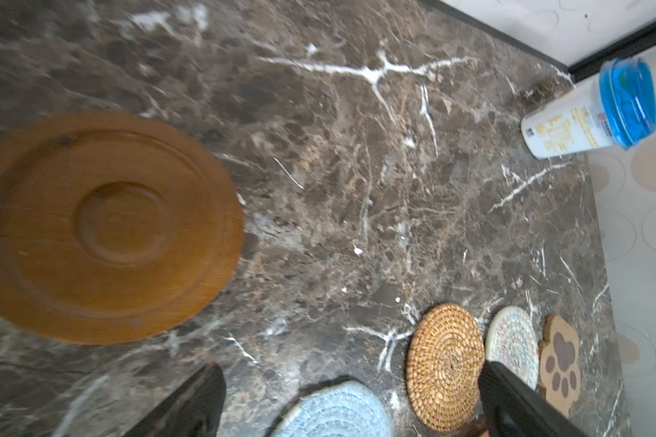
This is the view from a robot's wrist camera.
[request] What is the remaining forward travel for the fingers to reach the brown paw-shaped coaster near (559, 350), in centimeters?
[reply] 18.4 centimeters
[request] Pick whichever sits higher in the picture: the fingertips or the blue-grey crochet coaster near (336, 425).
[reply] The fingertips
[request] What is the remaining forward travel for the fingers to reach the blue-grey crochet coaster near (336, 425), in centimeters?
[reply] 4.2 centimeters
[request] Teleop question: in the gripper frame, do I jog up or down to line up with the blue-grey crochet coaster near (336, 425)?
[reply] Down
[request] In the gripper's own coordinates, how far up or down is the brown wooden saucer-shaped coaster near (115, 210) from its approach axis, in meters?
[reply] Up by 0.037 meters
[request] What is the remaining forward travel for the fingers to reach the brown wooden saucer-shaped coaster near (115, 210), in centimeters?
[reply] 6.0 centimeters
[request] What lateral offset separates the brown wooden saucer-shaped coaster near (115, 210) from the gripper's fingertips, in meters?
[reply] Left by 0.121 meters
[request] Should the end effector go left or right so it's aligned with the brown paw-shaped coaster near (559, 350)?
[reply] Right
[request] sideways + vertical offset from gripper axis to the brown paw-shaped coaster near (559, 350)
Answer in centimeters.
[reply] Right by 28.4 centimeters; down by 20.8 centimeters
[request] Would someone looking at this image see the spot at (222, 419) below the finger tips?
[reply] Yes
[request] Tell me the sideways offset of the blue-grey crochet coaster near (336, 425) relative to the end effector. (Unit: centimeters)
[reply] Left by 1.1 centimeters
